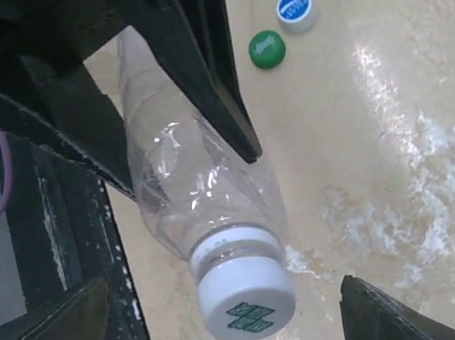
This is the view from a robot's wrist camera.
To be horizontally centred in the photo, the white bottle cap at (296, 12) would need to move left.
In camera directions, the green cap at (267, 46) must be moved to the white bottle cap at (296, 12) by 23 millimetres right, 25 millimetres up and 6 millimetres back.
